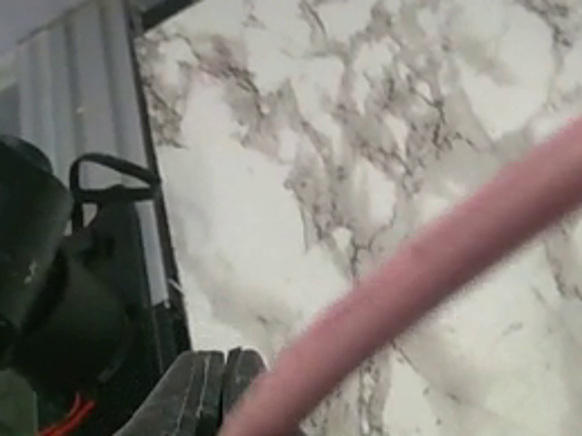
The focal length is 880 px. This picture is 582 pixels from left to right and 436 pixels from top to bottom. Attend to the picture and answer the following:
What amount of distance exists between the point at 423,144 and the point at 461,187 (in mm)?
35

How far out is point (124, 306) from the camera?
0.444m

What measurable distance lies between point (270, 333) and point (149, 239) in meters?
0.102

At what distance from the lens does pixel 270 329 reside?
1.381ft

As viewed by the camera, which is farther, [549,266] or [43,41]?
[43,41]

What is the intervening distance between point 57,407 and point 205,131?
17.9 centimetres

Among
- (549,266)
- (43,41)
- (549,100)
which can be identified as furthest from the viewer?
(43,41)

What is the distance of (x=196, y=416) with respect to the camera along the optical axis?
0.372 ft

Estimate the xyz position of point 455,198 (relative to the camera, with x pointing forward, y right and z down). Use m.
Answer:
(0.414, 0.076, -0.009)

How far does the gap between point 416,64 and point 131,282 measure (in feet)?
0.622

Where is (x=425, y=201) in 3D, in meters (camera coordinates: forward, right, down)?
(0.420, 0.063, -0.008)

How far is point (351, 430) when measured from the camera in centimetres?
37.4

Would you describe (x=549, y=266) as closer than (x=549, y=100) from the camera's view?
Yes

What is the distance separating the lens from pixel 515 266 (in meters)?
0.383

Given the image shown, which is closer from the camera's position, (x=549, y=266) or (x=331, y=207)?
(x=549, y=266)

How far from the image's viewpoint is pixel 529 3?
0.457 m

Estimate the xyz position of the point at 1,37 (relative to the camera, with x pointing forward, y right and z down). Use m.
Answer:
(0.649, -0.215, -0.134)

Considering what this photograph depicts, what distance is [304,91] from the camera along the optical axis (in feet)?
1.626

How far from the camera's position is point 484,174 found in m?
0.415

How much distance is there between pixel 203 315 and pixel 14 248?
121 mm

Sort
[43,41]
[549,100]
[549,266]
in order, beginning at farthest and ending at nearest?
[43,41], [549,100], [549,266]

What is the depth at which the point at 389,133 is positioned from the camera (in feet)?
1.485

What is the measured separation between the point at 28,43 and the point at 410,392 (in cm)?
42.2
